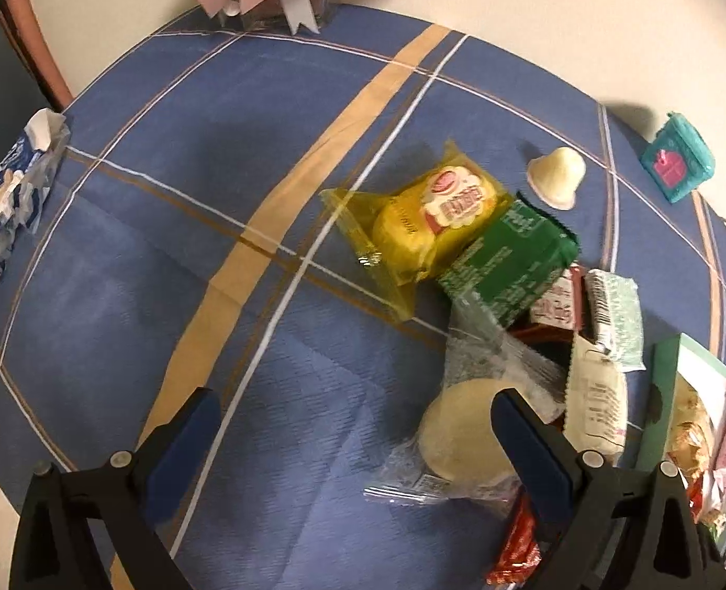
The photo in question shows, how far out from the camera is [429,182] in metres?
0.150

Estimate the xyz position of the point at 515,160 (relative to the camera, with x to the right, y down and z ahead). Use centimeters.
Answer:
(12.2, -10.7, 22.0)

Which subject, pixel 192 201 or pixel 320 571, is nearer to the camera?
pixel 320 571

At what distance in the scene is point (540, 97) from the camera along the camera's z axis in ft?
0.852

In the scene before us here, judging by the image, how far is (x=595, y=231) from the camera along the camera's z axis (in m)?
0.206

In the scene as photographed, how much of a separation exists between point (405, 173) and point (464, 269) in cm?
8.6

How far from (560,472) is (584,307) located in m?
0.135

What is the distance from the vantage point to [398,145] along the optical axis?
0.706ft

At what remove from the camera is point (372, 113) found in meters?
0.225

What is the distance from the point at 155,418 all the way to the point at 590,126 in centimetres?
46.5

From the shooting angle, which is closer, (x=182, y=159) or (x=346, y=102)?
(x=182, y=159)

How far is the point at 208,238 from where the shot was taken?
0.182 m

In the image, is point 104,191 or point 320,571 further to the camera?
point 104,191

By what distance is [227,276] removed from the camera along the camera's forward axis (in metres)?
0.175

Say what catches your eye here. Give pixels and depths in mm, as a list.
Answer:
- round cake (460, 437): 124 mm

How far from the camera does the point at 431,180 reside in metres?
0.150

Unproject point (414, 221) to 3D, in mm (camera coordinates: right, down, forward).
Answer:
(23, -33, 142)
